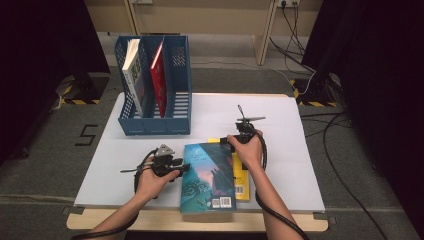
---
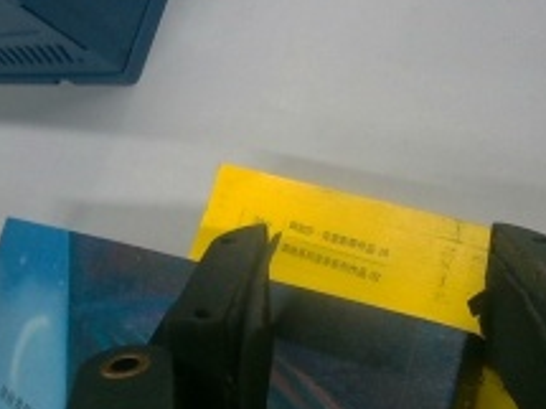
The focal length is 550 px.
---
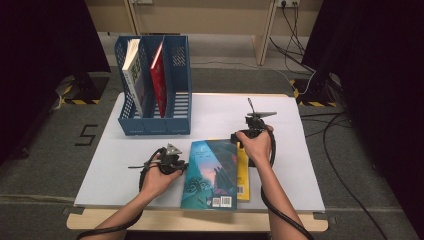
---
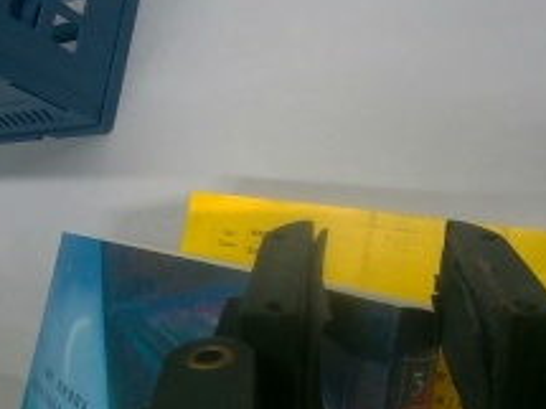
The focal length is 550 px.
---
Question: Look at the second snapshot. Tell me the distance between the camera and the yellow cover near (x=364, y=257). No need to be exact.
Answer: roughly 12 centimeters

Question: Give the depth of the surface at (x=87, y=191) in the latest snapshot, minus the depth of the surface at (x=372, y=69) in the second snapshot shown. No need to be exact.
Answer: 10 centimeters

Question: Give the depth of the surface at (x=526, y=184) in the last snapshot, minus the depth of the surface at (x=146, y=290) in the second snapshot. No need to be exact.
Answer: 2 centimeters

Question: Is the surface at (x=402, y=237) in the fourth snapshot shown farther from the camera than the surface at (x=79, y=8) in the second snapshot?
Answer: no

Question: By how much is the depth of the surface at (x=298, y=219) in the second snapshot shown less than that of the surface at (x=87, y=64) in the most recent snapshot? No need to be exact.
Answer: 11 centimeters

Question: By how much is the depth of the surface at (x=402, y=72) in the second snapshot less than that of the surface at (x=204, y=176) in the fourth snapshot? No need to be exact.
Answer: 7 centimeters

